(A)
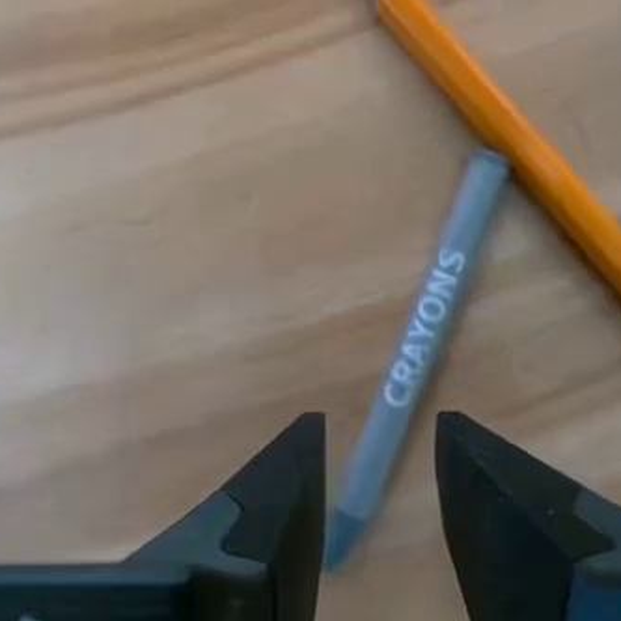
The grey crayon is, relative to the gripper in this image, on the right.
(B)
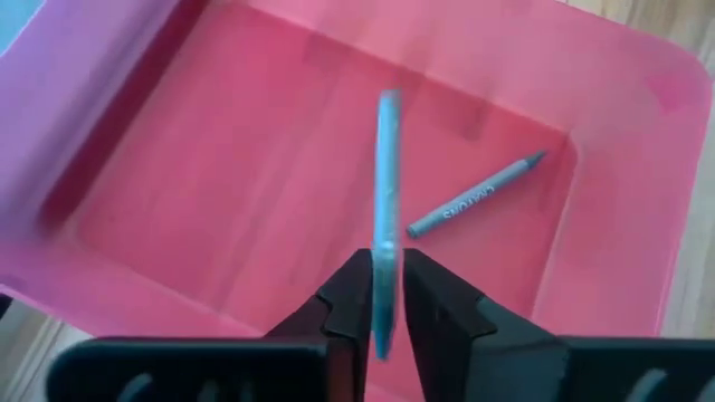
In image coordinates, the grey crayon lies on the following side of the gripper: right.
